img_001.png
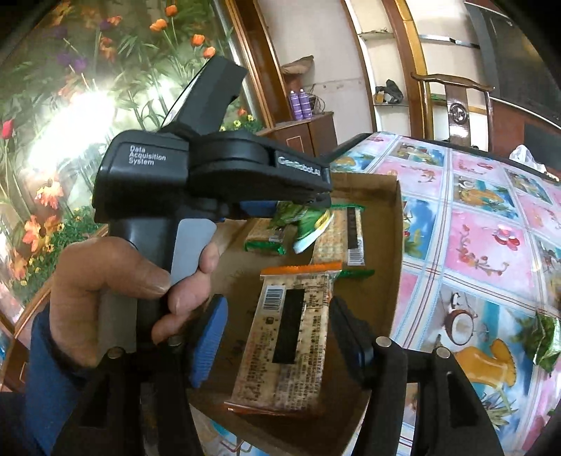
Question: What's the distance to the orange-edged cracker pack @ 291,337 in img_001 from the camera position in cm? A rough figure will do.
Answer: 13

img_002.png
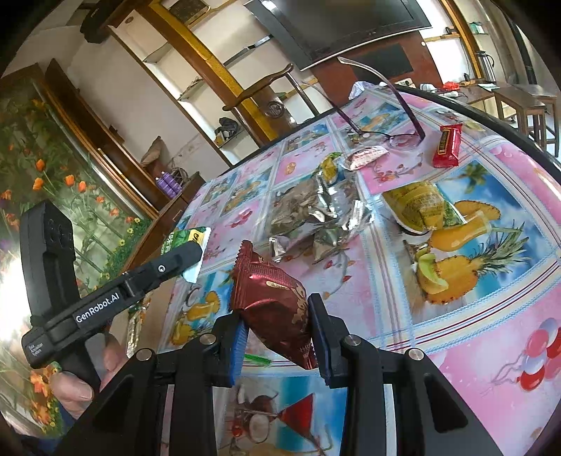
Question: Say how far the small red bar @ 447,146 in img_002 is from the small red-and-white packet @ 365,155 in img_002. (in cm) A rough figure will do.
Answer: 11

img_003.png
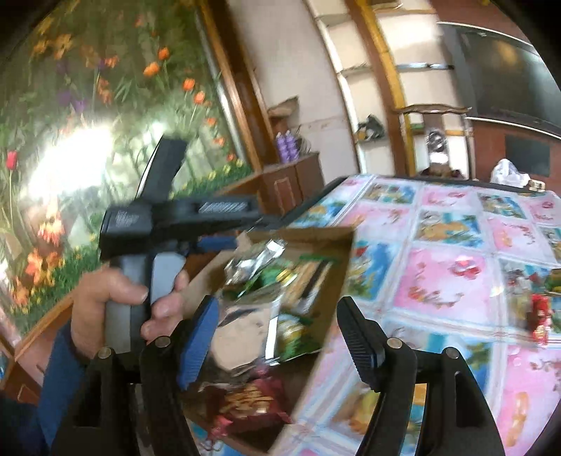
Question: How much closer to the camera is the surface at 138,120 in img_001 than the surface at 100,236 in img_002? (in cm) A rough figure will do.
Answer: 35

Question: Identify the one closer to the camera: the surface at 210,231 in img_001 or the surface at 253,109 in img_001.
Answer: surface at 210,231 in img_001

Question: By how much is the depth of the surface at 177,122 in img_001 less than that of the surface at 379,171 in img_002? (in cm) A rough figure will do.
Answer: 15

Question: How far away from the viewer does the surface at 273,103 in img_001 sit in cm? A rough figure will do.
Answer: 133

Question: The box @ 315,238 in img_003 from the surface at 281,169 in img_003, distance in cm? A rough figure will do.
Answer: 118

